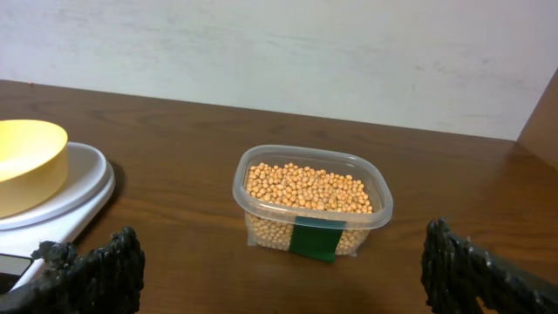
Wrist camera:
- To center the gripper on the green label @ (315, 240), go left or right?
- Pretty sure it's right.
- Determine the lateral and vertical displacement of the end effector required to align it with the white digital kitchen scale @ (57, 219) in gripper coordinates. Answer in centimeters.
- Move the gripper 20.9 cm left and 9.4 cm down.
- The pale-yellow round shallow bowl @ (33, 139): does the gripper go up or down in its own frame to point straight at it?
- It's down.
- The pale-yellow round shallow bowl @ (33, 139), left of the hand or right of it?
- From what I can see, left.
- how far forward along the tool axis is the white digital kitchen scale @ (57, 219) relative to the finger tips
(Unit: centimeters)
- 14.4 cm.
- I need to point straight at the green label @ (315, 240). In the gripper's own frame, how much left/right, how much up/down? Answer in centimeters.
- The in-plane displacement from the gripper axis to the green label @ (315, 240) amounts to 3.7 cm right and 11.8 cm down.
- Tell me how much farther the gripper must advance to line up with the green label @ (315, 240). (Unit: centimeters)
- Something like 14.4 cm.
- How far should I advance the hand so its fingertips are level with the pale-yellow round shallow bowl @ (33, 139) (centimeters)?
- About 20.6 cm.
